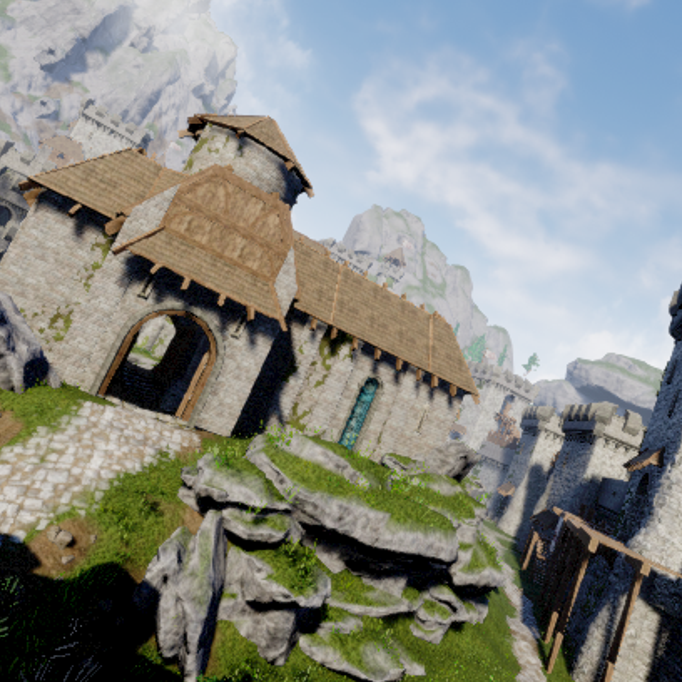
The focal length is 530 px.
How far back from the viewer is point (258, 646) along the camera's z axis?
1420 centimetres

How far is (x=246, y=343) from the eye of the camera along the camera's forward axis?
21.1 metres

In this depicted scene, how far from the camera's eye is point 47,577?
11752 mm

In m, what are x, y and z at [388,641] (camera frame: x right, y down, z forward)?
(1.46, 8.66, 15.64)

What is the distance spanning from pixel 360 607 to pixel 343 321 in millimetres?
12624

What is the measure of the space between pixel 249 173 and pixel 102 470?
1419cm

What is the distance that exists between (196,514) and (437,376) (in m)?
15.4

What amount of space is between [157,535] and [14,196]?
2815 inches

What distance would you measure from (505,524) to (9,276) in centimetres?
6330

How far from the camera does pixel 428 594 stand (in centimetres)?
1990

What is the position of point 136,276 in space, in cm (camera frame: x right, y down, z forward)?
(-694, -226, 1957)

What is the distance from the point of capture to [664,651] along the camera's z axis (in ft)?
71.1

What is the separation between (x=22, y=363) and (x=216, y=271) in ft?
21.4

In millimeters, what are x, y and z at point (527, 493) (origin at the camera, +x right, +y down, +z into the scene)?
(24604, 19991, 67946)

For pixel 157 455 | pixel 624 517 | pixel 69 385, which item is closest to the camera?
pixel 157 455

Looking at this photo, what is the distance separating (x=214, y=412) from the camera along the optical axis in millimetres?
20879

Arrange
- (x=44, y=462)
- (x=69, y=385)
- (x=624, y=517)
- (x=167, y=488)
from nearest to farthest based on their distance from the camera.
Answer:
(x=44, y=462) < (x=167, y=488) < (x=69, y=385) < (x=624, y=517)

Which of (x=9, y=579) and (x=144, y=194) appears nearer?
(x=9, y=579)

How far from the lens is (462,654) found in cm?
1947

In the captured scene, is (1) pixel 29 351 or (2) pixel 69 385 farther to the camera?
(2) pixel 69 385

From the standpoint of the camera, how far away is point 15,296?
21.0 meters

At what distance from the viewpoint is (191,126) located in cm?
2555

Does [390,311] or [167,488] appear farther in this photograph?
[390,311]
